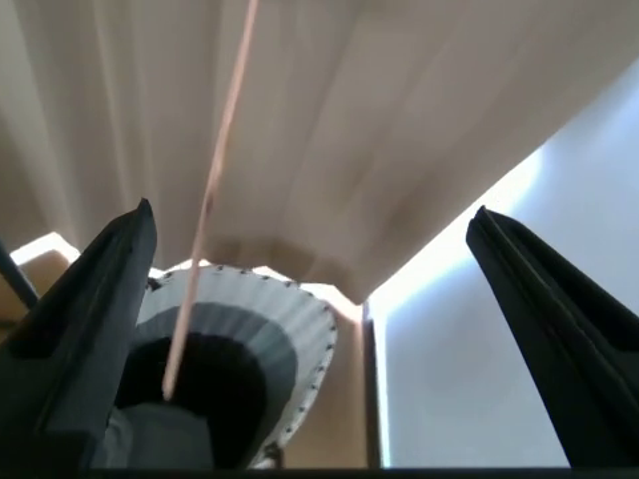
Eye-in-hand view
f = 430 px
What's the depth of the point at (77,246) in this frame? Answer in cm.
98.9 centimetres.
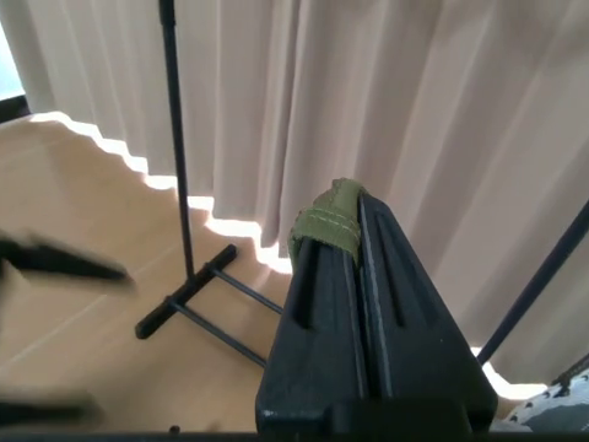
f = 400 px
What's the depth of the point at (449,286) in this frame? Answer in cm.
107.5 centimetres.
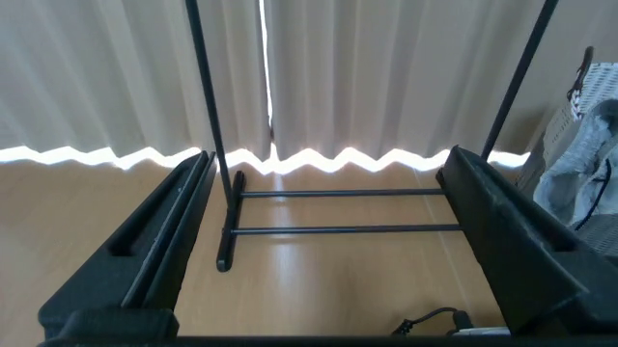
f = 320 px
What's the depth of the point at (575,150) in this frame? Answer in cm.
53.3 centimetres.
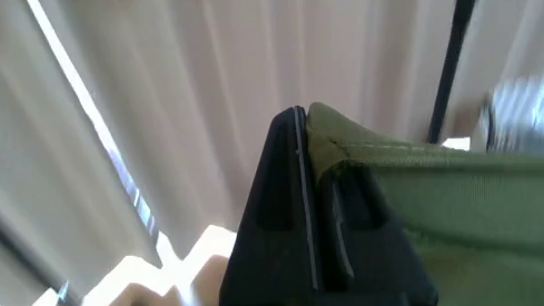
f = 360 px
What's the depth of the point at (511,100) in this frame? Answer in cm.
87.7 centimetres.
